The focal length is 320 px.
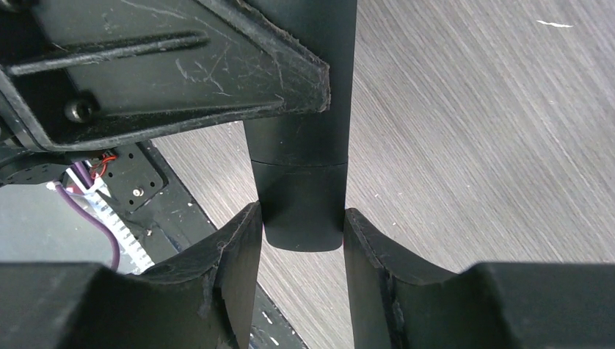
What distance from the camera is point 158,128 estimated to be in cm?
9.3

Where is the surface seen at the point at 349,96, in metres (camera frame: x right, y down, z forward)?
(0.015, -0.027, 0.110)

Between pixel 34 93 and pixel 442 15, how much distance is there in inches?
11.27

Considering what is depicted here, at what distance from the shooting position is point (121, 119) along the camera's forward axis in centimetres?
9.6

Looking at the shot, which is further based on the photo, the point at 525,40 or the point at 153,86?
the point at 525,40

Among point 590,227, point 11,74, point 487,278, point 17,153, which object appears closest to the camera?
point 487,278

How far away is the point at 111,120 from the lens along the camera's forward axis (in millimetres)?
96

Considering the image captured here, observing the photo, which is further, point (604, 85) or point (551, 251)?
point (551, 251)

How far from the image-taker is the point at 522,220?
29.3 cm

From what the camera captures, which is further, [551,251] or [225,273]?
[551,251]

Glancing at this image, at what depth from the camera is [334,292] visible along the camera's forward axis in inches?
13.98

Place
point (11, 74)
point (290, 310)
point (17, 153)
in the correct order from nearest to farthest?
point (11, 74), point (17, 153), point (290, 310)

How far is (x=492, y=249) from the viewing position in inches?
12.04

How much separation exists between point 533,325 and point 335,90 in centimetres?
8.6

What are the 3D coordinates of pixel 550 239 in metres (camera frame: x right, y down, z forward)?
(0.227, 0.060, 0.292)

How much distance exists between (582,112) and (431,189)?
136 millimetres

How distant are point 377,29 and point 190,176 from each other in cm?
24.8

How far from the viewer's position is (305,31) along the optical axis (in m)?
0.089

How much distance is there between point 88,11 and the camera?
80mm

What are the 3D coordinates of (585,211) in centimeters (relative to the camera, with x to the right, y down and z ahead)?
(24.9, 3.3, 28.0)

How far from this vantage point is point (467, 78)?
0.903 feet

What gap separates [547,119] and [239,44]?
0.292 meters

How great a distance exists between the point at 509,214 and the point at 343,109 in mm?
261
